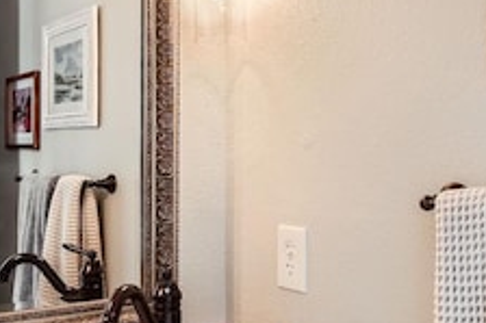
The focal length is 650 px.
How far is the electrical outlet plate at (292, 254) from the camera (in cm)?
131.7
